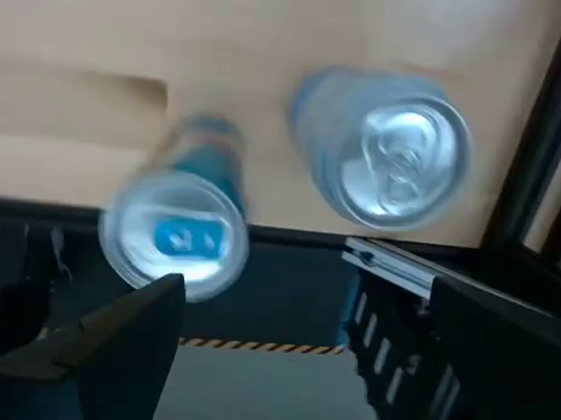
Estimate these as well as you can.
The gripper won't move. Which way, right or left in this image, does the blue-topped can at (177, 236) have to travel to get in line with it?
Right.
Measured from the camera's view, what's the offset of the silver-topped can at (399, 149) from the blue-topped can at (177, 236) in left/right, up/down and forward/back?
8.5 cm to the right; 3.4 cm up; 0.5 cm forward.
